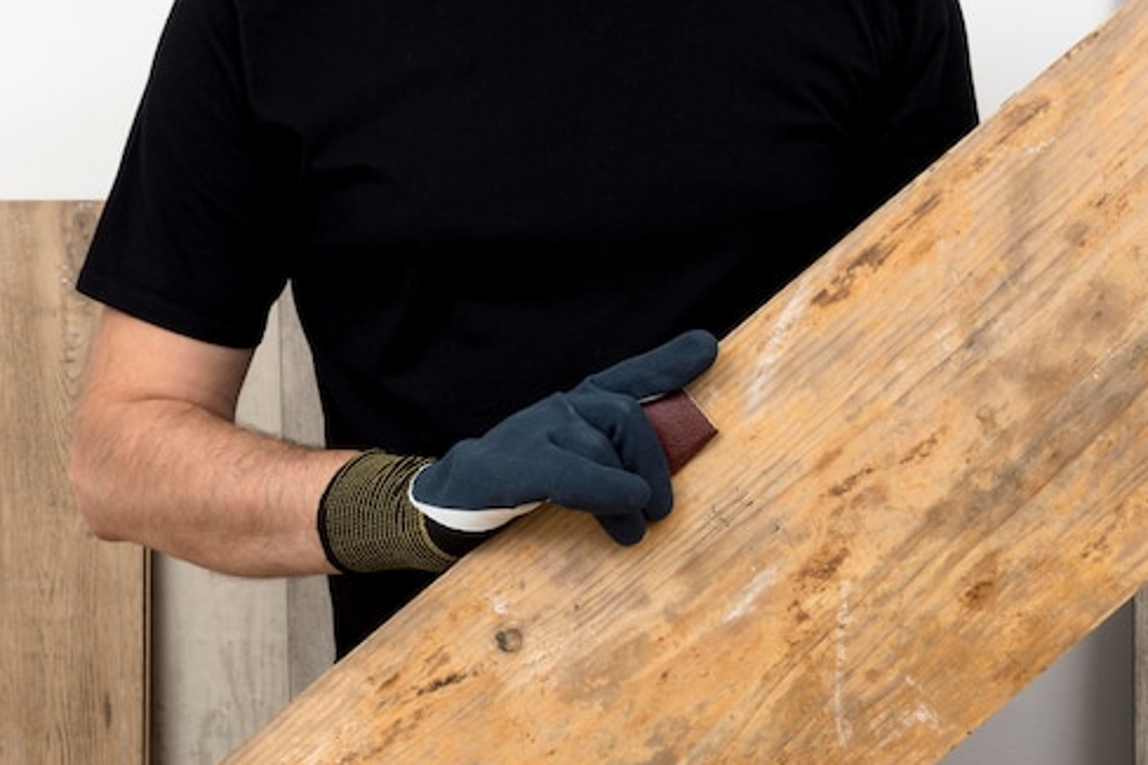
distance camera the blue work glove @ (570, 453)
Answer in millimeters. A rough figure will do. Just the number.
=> 1086
